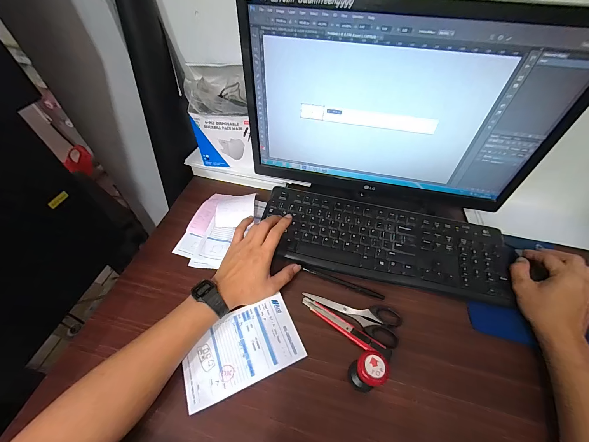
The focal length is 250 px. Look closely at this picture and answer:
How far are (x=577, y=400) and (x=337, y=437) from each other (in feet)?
0.96

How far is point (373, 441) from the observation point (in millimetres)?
312

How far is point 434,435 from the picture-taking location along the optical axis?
1.038 ft

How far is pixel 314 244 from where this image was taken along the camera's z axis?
0.46 metres

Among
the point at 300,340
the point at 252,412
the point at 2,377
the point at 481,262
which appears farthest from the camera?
the point at 2,377

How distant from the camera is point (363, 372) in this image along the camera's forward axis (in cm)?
29.1

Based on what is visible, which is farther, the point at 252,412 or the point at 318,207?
the point at 318,207

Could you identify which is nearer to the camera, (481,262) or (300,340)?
(300,340)

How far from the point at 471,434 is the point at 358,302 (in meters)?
0.20

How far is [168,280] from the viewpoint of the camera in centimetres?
44.0

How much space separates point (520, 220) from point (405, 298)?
0.35 m

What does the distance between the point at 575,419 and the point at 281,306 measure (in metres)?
0.38

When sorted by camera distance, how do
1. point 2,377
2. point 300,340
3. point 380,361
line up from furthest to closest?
point 2,377 > point 300,340 > point 380,361

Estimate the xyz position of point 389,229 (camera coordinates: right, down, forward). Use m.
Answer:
(0.176, 0.016, 0.471)

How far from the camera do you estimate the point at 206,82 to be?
0.48 meters

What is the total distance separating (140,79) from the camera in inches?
18.16

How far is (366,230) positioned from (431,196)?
0.17 metres

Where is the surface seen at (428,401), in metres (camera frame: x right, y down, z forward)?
(0.176, 0.236, 0.331)

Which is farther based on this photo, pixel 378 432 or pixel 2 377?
pixel 2 377

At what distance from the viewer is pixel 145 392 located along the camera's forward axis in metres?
0.30

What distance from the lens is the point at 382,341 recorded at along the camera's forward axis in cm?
37.3

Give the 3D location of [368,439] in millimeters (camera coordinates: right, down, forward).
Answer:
(92, 270, 313)

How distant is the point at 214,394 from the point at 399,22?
506mm
